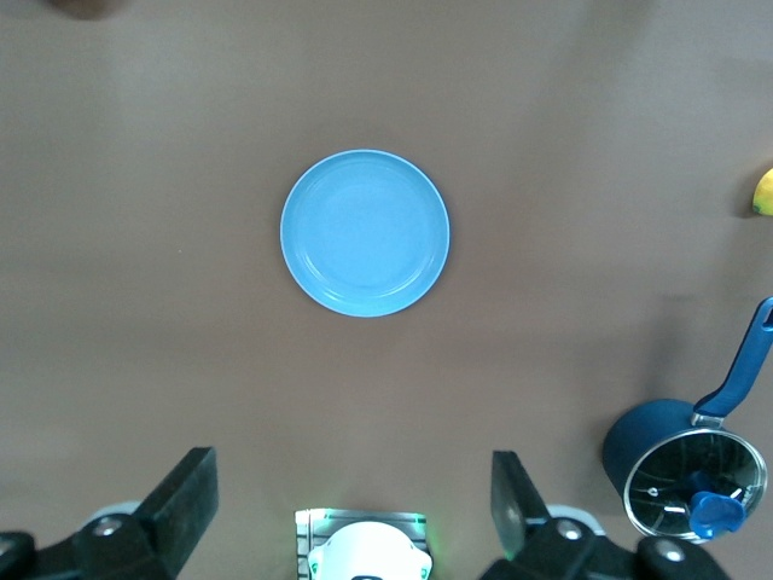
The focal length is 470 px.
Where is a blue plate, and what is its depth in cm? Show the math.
Position in the image: (366, 235)
Edges: (280, 233), (448, 233)
Apparent size = 448 - 280 = 168 px
Actual size ≈ 20.0 cm
Depth = focal length * actual size / apparent size = 470 * 20.0 / 168 = 56.0 cm
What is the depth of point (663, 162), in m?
0.54
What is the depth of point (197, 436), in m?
0.65
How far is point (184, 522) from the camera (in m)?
0.13
